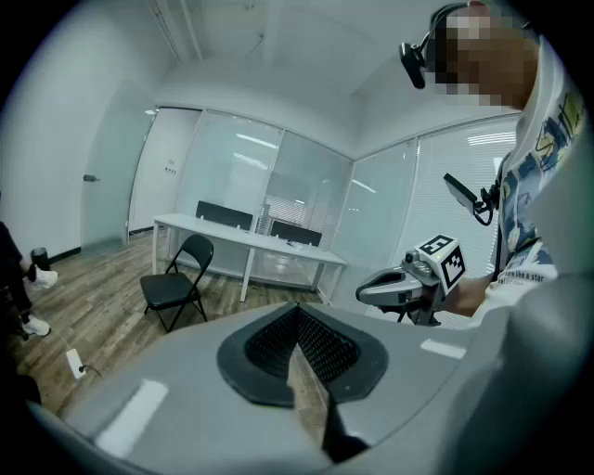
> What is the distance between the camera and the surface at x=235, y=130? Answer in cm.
157.9cm
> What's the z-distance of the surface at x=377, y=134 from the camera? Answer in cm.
159.9cm
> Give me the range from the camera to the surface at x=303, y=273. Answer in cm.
238.4cm
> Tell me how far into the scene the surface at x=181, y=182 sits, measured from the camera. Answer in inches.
58.4in
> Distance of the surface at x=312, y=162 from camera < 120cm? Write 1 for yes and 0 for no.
0
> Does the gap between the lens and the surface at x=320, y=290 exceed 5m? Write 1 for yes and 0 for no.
0
